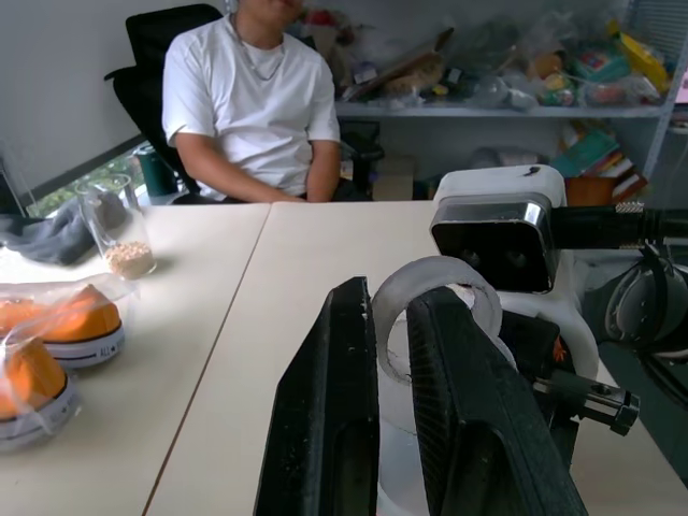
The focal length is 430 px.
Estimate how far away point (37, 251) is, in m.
0.55
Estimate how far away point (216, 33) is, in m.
0.92
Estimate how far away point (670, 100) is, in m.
1.35
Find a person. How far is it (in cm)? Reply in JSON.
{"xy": [254, 109], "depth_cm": 94.6}
